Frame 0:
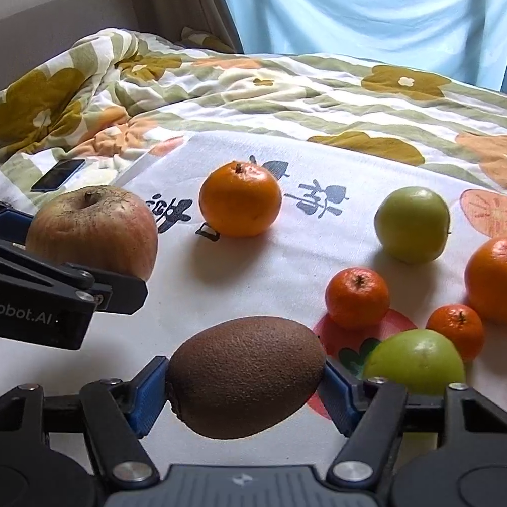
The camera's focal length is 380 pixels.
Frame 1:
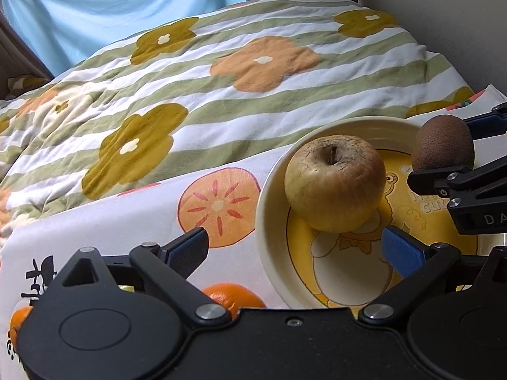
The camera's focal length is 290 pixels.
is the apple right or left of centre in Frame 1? right
